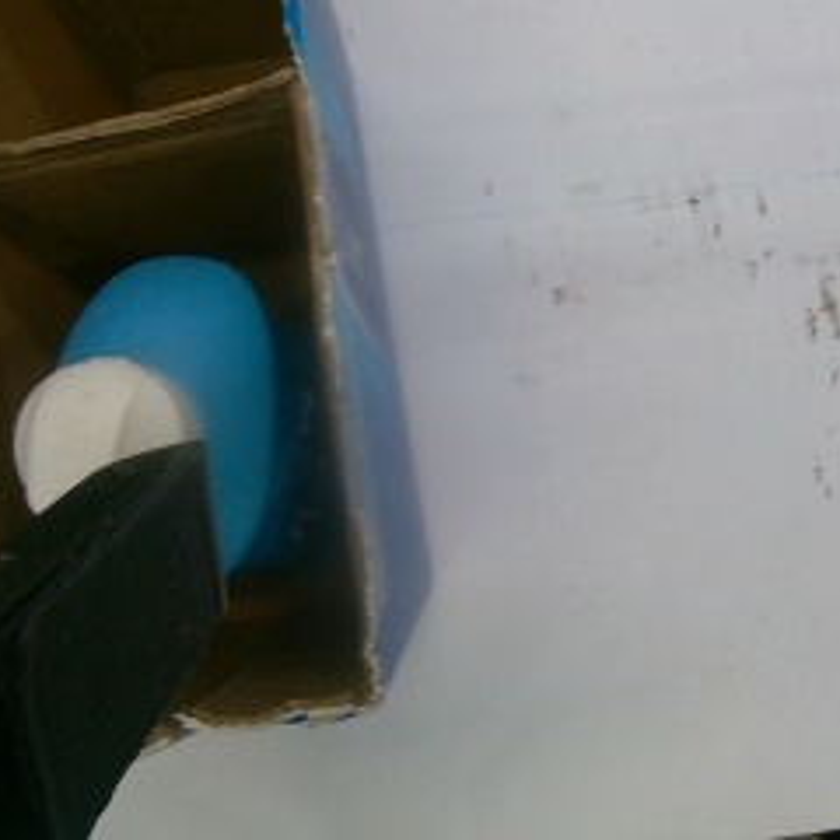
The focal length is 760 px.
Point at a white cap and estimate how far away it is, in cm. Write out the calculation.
Location: (106, 411)
Edge pixels: (16, 455), (168, 386)
Apparent size = √((168 − 16)² + (455 − 386)²) = 167 px
Actual size ≈ 3.0 cm
Distance from the camera = focal length × actual size ÷ apparent size = 760 × 3.0 ÷ 167 = 13.7 cm
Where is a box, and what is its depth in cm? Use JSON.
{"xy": [120, 131], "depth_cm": 18.0}
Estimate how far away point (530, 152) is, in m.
0.348
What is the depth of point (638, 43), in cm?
35.1
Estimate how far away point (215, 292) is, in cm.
18.3
